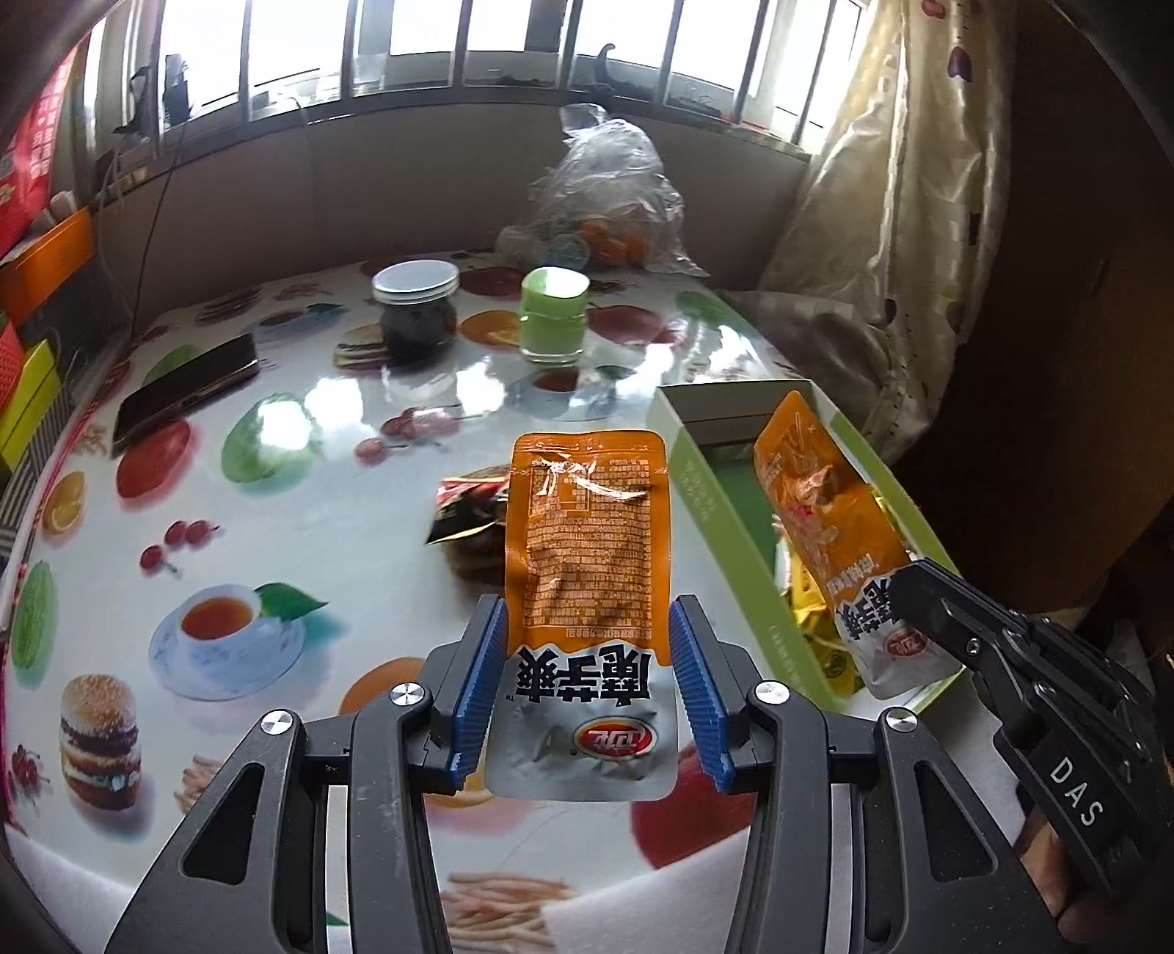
camera-relative depth of the green jar versus the orange snack pouch: farther or closer?
Answer: farther
Which is it for the orange snack pouch to reach the white lid: farther from the camera, or closer to it?
Answer: farther
how far and which way, in camera directions (left/right, up/down, forward/back), is the green box at <705, 507> from the white lid at <416, 278>? (Unit: centimeters) Positive means left and down and forward.
Answer: [-20.0, 17.7, -6.2]
Does the width of the green jar fall short of 2 centimetres?
Answer: No
In the image, to move the green jar to the orange snack pouch, is the direction down or up?
Answer: down
